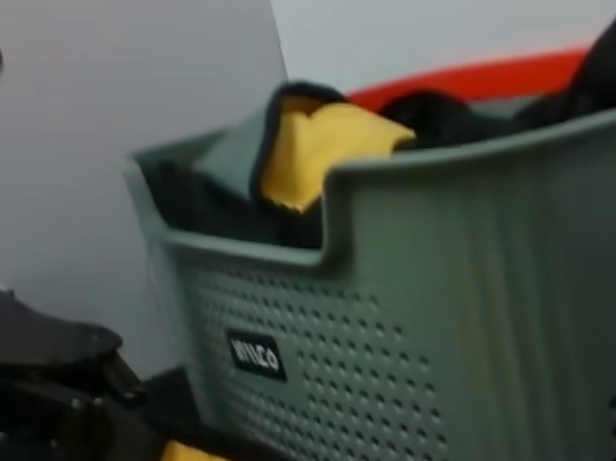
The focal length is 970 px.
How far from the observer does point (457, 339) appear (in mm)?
335

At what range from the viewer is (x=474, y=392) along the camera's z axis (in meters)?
0.34

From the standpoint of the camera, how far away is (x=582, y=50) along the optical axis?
563mm

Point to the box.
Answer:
(521, 358)

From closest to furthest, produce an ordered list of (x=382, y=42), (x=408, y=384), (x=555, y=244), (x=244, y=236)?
1. (x=555, y=244)
2. (x=408, y=384)
3. (x=244, y=236)
4. (x=382, y=42)

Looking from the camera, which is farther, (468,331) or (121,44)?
(121,44)

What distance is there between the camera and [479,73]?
646 mm

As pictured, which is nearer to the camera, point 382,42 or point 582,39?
point 582,39

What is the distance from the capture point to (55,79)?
78.1cm

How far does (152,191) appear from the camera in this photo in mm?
554

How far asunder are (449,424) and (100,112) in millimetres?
522

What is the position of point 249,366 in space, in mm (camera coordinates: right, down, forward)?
(-30, 68, 489)

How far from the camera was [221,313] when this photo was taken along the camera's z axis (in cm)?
49.7

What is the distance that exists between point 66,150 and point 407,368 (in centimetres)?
49.1

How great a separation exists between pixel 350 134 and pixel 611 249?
0.18 meters

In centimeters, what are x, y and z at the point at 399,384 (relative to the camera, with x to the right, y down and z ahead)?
(3.5, 5.9, 37.1)

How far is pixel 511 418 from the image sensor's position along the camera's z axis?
0.33m

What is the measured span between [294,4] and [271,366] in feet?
1.57
